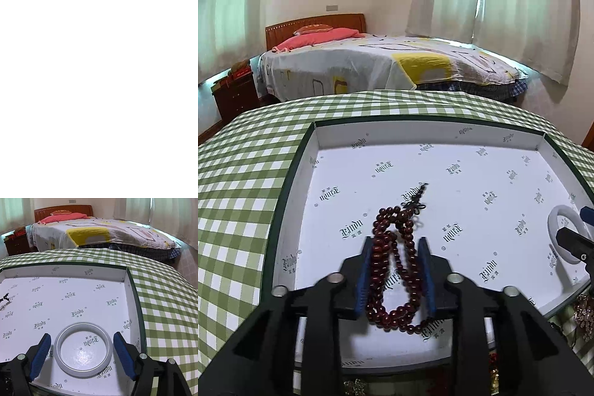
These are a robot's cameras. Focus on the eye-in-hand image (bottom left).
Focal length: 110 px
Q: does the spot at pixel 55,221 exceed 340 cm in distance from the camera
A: No.
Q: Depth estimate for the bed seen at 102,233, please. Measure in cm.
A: 46.2 cm.
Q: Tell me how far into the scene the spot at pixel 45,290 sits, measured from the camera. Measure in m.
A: 0.189 m.
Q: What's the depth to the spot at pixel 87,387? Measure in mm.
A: 84 mm.
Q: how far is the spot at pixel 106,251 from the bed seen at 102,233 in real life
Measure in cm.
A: 14.3 cm.
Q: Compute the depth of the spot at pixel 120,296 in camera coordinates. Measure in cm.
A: 19.0 cm.
